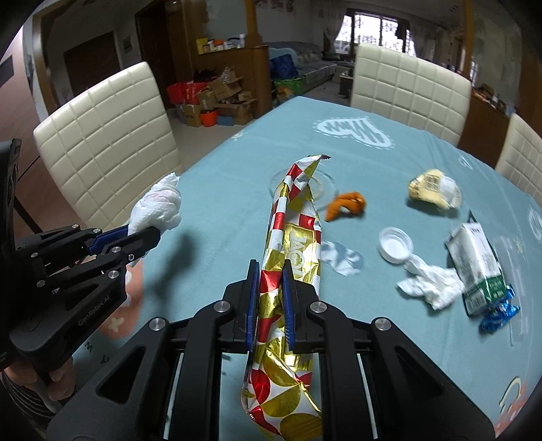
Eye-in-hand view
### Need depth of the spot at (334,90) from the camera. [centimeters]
304.0 cm

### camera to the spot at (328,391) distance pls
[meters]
0.039 m

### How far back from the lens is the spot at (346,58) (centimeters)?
401.6 cm

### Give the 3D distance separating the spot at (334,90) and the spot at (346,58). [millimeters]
2346 mm

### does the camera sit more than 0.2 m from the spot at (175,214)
No

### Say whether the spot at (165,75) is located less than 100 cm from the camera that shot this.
No

